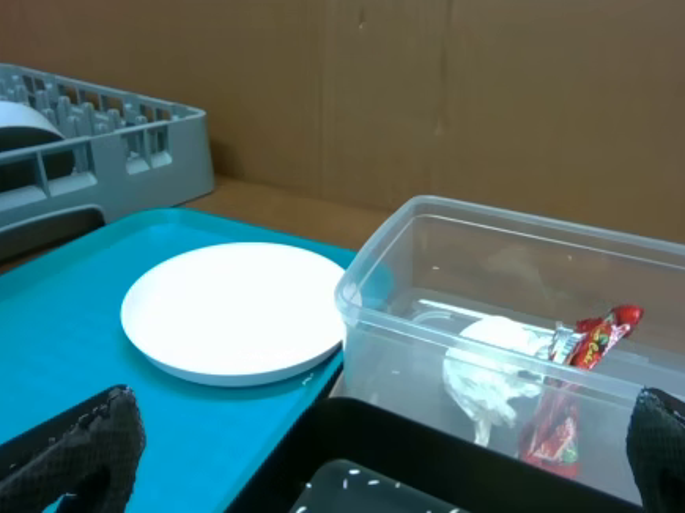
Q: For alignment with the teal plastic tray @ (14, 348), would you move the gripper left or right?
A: Left
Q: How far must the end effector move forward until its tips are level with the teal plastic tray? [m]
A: 0.228m
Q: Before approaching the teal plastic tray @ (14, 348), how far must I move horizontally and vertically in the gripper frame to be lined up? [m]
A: Left: 0.272m; down: 0.164m
